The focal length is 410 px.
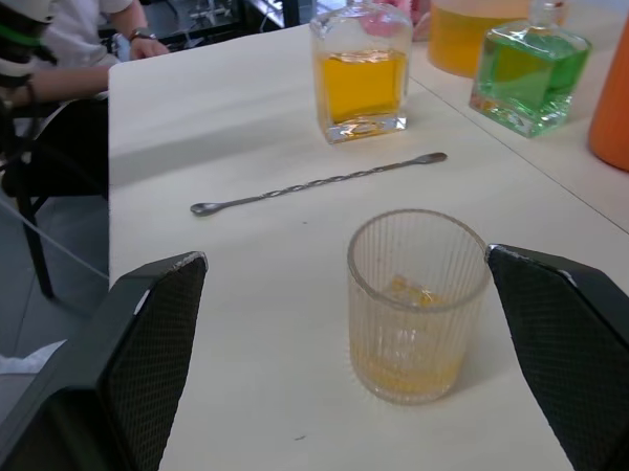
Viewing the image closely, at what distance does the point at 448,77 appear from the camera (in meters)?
0.540

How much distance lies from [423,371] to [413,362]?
0.011 meters

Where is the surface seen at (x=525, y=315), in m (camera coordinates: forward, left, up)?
(0.089, -0.045, -0.017)

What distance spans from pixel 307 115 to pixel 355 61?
107 mm

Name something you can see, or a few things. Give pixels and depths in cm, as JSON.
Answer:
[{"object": "person", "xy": [87, 26], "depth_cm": 93.8}]

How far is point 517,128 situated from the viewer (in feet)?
1.422

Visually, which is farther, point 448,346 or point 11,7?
point 11,7

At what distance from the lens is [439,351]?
0.663ft

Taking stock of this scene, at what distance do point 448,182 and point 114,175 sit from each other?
336 millimetres

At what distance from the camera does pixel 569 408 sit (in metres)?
0.074

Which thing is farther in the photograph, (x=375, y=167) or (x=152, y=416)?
(x=375, y=167)

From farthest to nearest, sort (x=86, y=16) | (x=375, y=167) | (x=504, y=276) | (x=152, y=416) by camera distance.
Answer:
(x=86, y=16) → (x=375, y=167) → (x=504, y=276) → (x=152, y=416)

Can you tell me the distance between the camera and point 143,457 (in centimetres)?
6.6

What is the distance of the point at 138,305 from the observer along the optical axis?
66mm

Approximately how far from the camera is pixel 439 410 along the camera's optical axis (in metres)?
0.236

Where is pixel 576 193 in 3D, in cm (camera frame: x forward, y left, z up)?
(36.4, -23.1, 3.7)

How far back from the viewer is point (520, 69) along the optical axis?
406 mm

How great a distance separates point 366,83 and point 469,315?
0.297 meters
